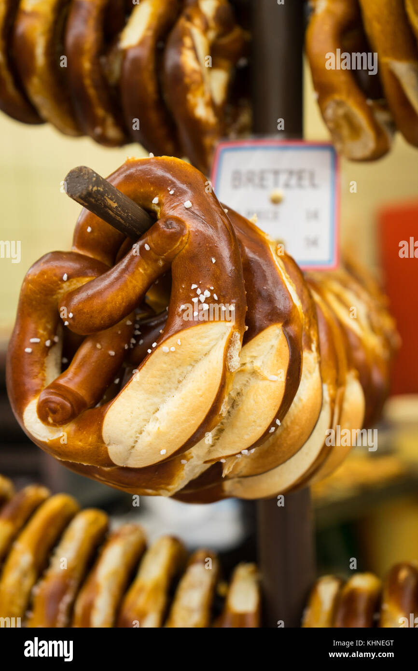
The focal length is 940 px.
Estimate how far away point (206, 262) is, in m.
0.467
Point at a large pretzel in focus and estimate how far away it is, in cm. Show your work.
Position in the image: (109, 328)
Endpoints: (77, 462), (192, 169)
Size in pixels = sqrt((192 - 77)^2 + (462 - 169)^2) = 315 px
Actual size ≈ 15.8 cm
Depth = focal length * actual size / size in pixels = 940 * 15.8 / 315 = 47.1 cm
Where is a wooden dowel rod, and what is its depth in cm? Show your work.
Position in the image: (106, 202)
Endpoints: (68, 174), (147, 230)
Size in pixels = sqrt((147 - 68)^2 + (230 - 174)^2) = 97 px
Actual size ≈ 4.5 cm
Depth = focal length * actual size / size in pixels = 940 * 4.5 / 97 = 43.6 cm
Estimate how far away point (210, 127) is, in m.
0.641
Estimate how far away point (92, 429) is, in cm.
47.3
